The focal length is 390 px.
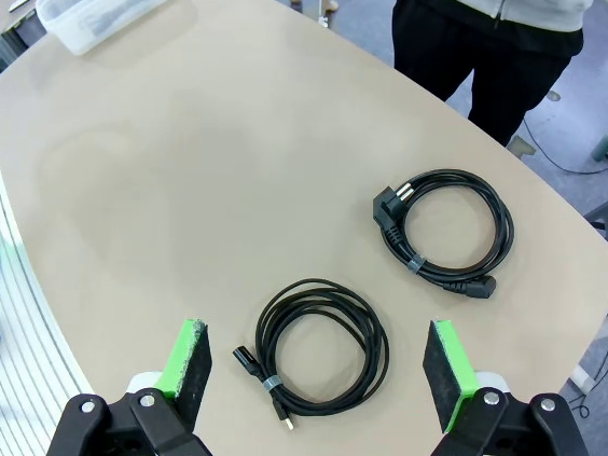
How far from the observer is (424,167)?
1.535 feet

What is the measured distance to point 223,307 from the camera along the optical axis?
0.42m

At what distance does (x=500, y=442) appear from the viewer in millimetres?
86

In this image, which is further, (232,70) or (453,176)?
(232,70)

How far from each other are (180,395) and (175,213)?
409 millimetres

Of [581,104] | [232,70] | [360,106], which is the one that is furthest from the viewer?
[581,104]

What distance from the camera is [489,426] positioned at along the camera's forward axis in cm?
7.8

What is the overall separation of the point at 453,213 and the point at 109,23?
0.72 metres

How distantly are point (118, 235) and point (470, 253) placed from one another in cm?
44.3

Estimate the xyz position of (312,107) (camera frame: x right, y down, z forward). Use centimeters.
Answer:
(1.1, -16.8, 52.4)

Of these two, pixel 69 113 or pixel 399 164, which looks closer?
pixel 399 164

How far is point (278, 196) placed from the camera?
473 millimetres

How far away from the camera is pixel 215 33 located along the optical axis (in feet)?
2.03

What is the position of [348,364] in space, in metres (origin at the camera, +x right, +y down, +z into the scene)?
(0.046, 0.142, 0.387)

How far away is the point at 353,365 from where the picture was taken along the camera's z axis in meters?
0.39

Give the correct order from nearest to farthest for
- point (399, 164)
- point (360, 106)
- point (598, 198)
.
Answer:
1. point (399, 164)
2. point (360, 106)
3. point (598, 198)

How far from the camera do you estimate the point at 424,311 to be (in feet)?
1.31

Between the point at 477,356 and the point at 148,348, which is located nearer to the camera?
the point at 477,356

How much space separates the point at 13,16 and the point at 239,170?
62.13 inches

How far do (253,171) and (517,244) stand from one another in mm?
340

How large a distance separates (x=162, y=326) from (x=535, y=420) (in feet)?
1.36

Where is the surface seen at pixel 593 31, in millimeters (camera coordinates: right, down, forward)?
(1821, -1243, 1738)

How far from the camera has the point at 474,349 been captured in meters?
0.38
